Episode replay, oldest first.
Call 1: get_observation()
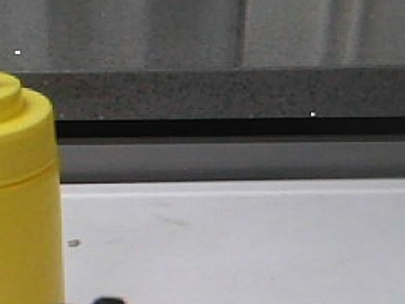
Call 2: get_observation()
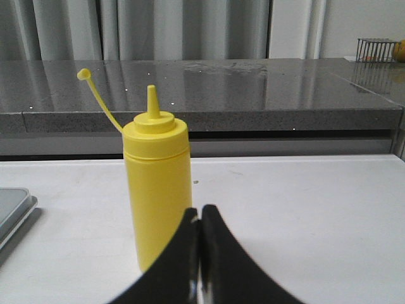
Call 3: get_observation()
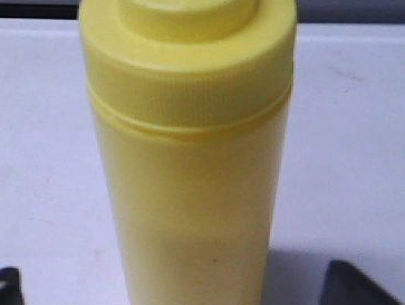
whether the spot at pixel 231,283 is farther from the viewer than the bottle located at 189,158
yes
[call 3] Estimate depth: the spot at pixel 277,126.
6.0 in
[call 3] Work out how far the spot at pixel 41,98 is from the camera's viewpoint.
14.5 in
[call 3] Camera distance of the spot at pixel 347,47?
15.9 in
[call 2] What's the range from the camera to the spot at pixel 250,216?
16.4 in
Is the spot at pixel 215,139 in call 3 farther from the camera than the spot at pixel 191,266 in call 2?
yes
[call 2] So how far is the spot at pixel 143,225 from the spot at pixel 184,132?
4.0 in
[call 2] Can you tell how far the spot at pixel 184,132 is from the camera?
11.0 in
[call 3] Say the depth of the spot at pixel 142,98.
5.1 in
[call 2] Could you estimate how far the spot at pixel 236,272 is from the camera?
2.9 in
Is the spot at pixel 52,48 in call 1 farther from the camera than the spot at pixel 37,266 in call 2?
yes
